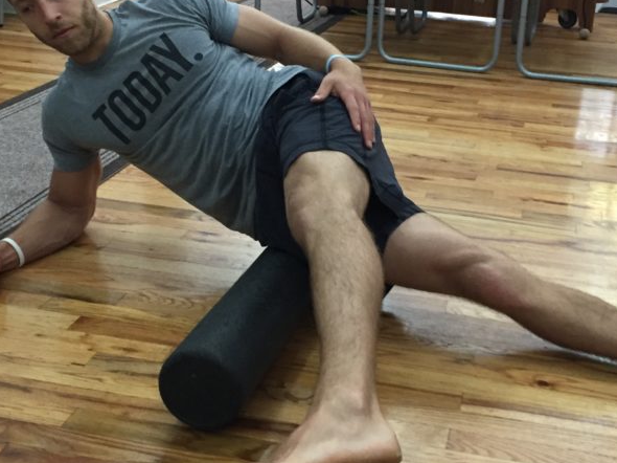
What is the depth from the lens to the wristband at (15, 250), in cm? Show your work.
Edges: (6, 236), (25, 265)
True size across the view ≈ 7.8 cm
Apparent size = sqrt((25 - 6)^2 + (265 - 236)^2) = 35 px
Focal length ≈ 900 px
Distance = focal length * true size / apparent size = 900 * 7.8 / 35 = 200.6 cm
